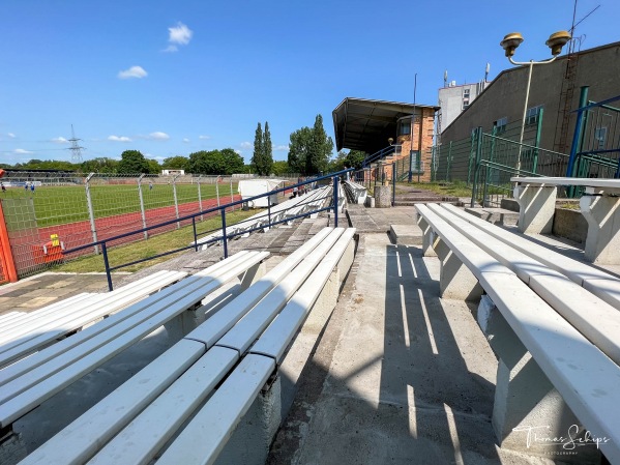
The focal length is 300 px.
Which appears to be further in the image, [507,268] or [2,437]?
[507,268]

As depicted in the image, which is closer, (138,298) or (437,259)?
(138,298)

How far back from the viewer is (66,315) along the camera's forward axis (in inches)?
88.6

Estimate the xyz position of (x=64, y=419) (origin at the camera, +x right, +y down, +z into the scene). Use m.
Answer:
(-1.52, 1.16, 1.84)

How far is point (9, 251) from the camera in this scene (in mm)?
6393

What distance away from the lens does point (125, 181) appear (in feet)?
34.9

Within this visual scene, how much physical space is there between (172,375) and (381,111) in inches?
761

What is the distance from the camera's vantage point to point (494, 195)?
25.1ft

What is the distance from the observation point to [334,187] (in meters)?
4.33

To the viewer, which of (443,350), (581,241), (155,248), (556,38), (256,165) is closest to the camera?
(443,350)

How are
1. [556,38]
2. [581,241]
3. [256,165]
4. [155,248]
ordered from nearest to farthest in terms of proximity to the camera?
[581,241], [556,38], [155,248], [256,165]

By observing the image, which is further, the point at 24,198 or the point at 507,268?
the point at 24,198

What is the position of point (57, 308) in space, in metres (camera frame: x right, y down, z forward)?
(-2.35, 0.70, 2.77)

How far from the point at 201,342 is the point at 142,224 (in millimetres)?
11956

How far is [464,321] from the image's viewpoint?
94.3 inches

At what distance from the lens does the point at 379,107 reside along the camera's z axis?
17.1 meters

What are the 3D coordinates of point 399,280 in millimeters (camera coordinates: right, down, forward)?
(978, 522, 3262)

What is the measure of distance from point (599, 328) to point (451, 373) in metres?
1.05

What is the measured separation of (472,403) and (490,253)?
0.89 metres

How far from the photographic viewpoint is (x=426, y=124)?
16.4 metres

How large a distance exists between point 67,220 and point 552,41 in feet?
67.9

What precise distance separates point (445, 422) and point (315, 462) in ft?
2.22

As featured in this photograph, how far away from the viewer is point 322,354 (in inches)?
80.0
